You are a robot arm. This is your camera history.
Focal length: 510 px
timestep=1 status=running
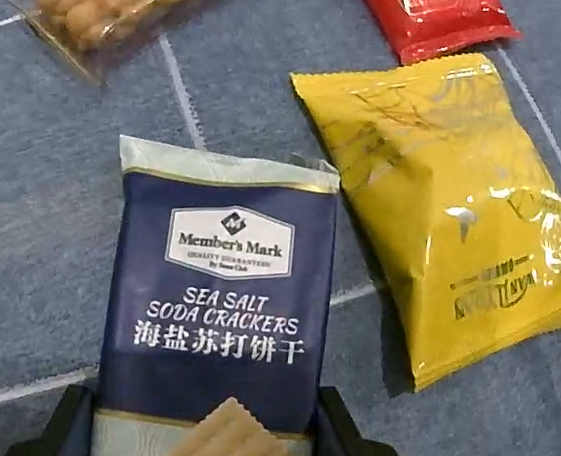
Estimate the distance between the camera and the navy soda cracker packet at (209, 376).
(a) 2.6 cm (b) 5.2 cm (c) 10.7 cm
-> (c) 10.7 cm
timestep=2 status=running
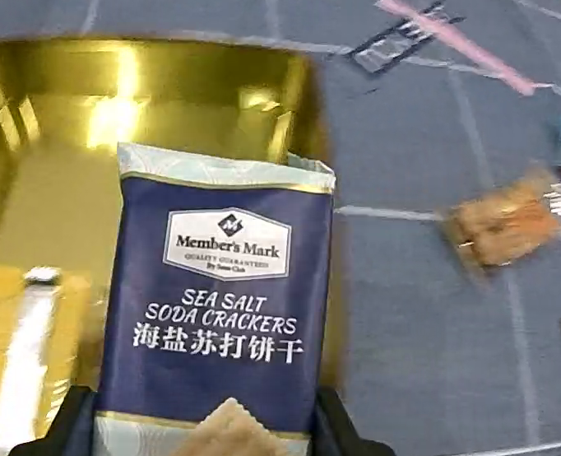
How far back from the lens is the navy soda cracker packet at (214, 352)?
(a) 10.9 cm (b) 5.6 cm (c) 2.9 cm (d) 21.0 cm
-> (a) 10.9 cm
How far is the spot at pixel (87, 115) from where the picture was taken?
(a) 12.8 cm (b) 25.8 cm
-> (b) 25.8 cm
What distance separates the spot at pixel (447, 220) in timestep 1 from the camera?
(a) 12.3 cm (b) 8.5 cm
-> (a) 12.3 cm
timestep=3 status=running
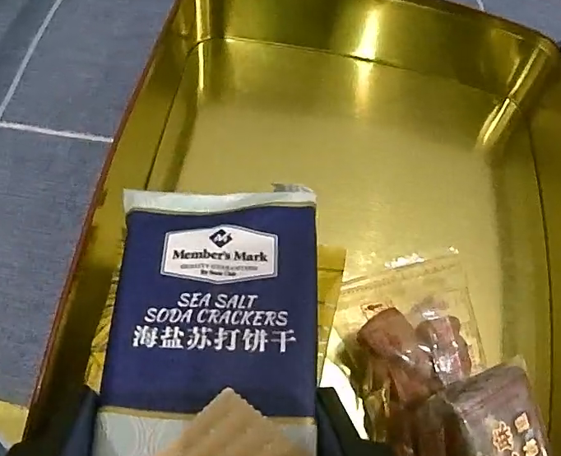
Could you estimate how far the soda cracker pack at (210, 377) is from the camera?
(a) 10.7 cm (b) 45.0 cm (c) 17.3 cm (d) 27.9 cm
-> (a) 10.7 cm
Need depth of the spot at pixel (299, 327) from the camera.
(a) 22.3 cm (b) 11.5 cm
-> (b) 11.5 cm
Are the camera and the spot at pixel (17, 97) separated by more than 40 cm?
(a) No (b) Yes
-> (a) No
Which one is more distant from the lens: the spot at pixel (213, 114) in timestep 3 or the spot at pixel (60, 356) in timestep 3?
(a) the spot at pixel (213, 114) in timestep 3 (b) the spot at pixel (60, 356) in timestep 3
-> (a) the spot at pixel (213, 114) in timestep 3
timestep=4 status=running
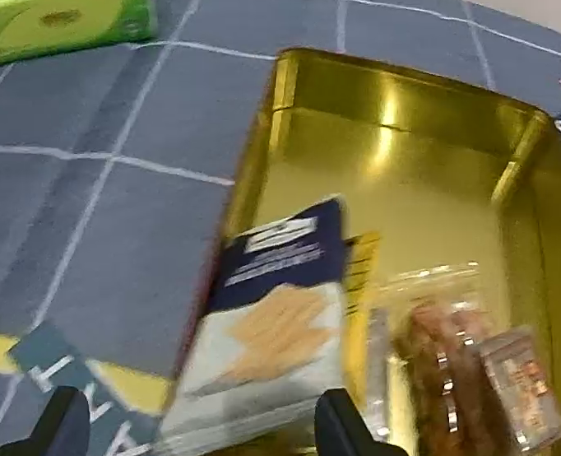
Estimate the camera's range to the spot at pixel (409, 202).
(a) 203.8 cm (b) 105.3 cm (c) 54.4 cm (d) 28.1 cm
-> (d) 28.1 cm
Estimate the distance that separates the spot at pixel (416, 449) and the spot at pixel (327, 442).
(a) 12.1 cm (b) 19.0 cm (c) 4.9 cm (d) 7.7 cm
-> (a) 12.1 cm
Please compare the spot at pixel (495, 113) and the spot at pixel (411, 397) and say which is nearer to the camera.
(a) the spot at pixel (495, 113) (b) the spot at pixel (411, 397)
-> (b) the spot at pixel (411, 397)
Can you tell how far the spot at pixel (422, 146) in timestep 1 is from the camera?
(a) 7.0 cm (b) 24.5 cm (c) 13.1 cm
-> (c) 13.1 cm
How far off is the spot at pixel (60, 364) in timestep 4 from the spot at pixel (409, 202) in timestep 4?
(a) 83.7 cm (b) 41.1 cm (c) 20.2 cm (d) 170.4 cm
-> (c) 20.2 cm
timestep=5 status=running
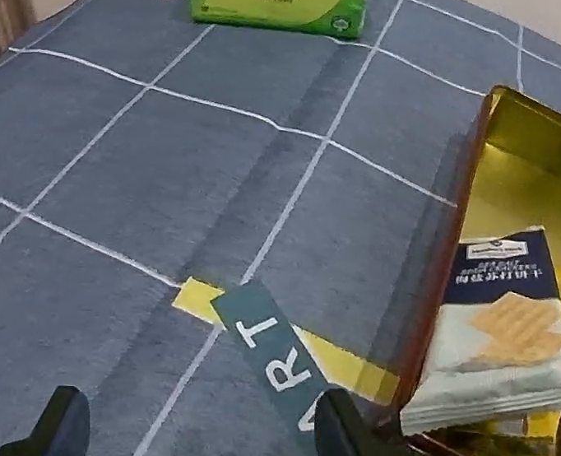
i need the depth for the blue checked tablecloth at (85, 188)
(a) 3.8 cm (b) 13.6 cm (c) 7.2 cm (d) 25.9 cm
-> (d) 25.9 cm
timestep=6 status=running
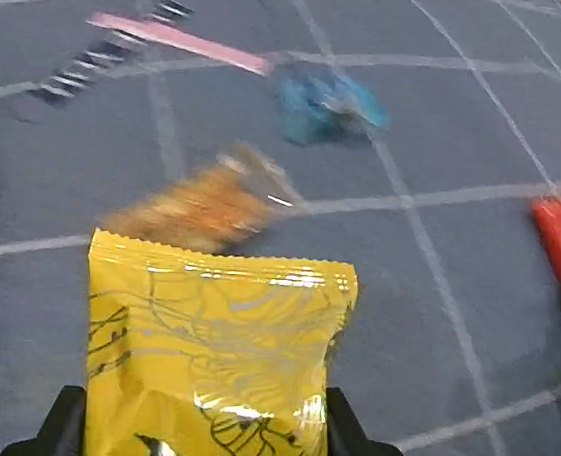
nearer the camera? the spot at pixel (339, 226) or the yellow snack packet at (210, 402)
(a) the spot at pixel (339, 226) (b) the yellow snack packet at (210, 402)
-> (b) the yellow snack packet at (210, 402)
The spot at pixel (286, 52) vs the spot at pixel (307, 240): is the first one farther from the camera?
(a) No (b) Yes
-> (b) Yes
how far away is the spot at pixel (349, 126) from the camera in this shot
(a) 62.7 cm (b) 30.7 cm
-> (b) 30.7 cm
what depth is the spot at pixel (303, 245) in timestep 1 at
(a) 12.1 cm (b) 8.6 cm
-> (a) 12.1 cm
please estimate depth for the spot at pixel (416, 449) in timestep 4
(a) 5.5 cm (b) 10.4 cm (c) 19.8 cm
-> (c) 19.8 cm
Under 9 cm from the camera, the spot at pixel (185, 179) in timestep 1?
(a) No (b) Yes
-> (a) No
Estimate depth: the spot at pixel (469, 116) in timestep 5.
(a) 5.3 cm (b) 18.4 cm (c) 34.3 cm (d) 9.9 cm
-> (c) 34.3 cm
